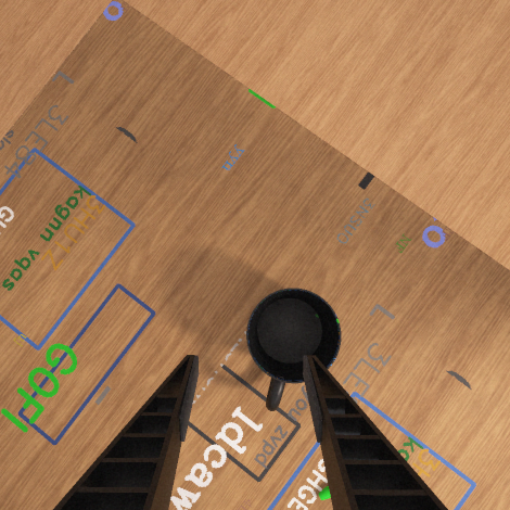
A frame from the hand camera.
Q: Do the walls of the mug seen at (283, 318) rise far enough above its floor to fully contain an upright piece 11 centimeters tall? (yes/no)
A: no
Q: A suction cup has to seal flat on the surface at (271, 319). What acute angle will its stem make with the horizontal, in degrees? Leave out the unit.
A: 90
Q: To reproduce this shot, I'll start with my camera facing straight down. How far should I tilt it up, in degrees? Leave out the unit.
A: 6
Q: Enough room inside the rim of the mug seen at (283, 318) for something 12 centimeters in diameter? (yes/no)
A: no
